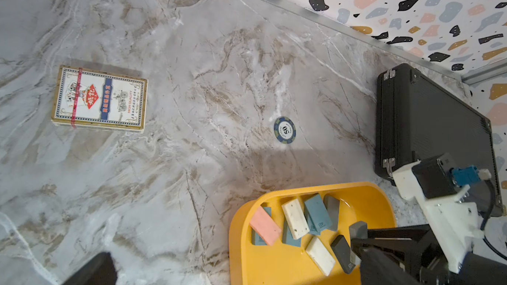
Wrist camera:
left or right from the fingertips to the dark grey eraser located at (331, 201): Right.
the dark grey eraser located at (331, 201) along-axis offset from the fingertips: 22.2 centimeters.
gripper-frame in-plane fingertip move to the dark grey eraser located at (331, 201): Right by 14.2 centimeters, then down by 18.1 centimeters.
